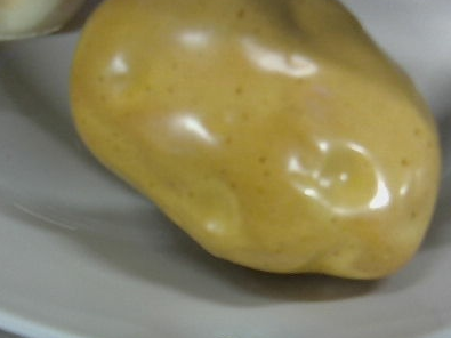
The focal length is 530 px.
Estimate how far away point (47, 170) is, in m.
0.158
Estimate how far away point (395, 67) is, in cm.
13.4
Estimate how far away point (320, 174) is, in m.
0.122
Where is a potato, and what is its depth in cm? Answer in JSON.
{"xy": [232, 91], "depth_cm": 12.3}
